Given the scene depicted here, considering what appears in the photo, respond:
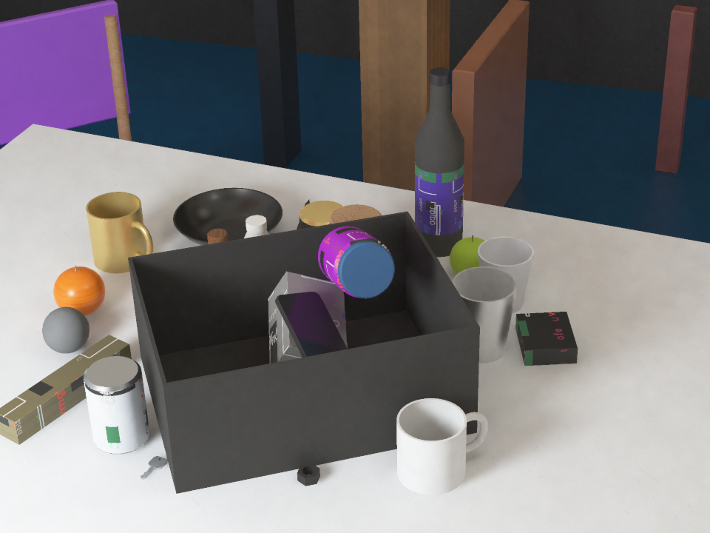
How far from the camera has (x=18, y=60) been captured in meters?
3.143

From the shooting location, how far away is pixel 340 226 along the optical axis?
1.992 meters

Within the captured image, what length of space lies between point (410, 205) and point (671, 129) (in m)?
1.956

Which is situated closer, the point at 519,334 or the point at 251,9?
the point at 519,334

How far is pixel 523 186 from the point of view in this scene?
4149 mm

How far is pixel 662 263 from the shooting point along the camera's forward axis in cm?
219.7

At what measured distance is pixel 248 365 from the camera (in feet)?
6.547

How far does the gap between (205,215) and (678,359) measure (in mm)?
810

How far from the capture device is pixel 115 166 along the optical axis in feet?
8.227

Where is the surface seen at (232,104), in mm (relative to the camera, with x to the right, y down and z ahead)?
(-403, -534, 4656)

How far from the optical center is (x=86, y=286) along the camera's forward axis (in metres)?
2.074

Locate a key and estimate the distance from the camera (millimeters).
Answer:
(154, 465), 1819 millimeters

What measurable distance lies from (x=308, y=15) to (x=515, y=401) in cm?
317.9

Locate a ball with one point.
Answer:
(66,330)

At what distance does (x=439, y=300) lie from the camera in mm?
1913

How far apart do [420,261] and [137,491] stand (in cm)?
50.5

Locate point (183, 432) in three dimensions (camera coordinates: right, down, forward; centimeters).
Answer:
(-21.0, 20.3, 173.0)

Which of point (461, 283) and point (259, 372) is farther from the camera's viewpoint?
point (461, 283)

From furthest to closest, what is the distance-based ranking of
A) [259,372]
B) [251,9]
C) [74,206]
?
[251,9] → [74,206] → [259,372]
